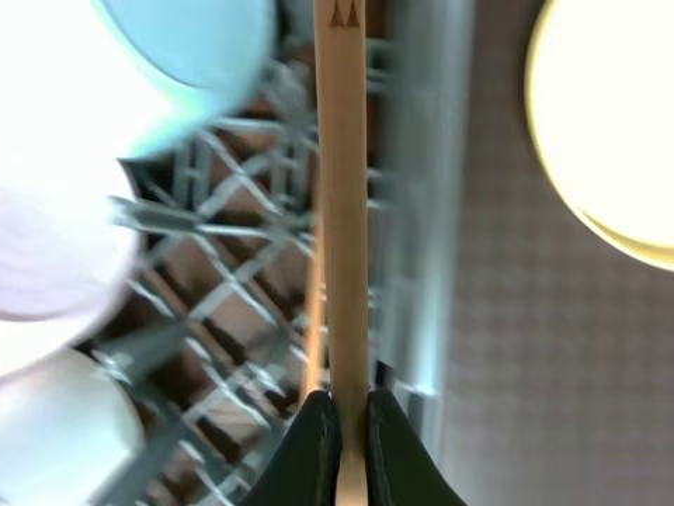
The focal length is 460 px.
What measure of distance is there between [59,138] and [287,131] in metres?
0.104

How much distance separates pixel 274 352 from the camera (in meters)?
0.243

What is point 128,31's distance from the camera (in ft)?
0.453

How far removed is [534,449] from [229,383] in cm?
17.3

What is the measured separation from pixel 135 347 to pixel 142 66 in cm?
9.9

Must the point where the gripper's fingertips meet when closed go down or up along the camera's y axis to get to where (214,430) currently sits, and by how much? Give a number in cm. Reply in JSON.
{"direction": "down", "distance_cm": 6.2}

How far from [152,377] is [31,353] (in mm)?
89

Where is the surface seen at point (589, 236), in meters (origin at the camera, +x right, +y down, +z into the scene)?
(0.141, -0.009, 0.253)

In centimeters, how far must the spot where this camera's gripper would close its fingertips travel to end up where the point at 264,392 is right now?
16.0

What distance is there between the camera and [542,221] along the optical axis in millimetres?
252

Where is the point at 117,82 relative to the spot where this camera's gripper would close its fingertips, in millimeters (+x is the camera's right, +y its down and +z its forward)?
(-69, -87, 48)

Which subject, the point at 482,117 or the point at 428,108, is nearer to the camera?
the point at 428,108

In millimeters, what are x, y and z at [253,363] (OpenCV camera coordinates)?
(-44, 59, 243)

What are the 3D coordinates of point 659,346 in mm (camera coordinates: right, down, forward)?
(183, 53, 255)

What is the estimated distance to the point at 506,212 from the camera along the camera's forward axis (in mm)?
251

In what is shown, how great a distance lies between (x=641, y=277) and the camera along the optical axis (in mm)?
254

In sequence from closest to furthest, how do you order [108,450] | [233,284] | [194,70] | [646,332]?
1. [194,70]
2. [108,450]
3. [233,284]
4. [646,332]

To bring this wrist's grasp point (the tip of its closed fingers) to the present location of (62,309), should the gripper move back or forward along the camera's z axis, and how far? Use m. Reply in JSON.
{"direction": "forward", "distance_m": 0.063}

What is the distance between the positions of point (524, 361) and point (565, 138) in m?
0.125

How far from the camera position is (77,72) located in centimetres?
14.0

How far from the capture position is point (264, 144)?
239 mm

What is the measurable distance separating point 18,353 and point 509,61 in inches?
10.48

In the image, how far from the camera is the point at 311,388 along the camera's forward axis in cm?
23.1

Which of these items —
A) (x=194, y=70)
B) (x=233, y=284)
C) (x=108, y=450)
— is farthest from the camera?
(x=233, y=284)

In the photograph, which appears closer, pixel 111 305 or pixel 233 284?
pixel 111 305

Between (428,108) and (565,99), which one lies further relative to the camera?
(565,99)

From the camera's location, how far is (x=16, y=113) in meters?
0.152
